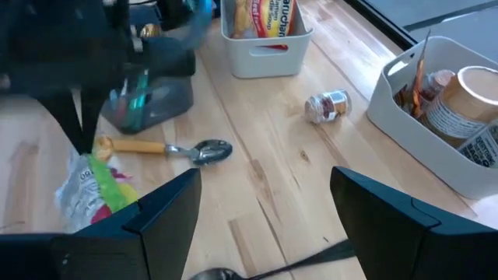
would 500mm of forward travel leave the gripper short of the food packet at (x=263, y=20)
no
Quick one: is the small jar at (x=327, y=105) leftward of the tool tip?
no
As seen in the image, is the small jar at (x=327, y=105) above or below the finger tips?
above
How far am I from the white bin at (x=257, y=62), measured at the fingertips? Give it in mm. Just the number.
318
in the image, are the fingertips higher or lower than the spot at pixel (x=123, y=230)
higher
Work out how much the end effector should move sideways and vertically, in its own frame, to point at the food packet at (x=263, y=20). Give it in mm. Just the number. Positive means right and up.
[16, 93]
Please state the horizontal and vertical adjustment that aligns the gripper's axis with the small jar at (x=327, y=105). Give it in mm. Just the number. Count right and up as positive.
[100, -24]
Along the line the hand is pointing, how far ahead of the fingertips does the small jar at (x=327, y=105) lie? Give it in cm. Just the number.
24.8
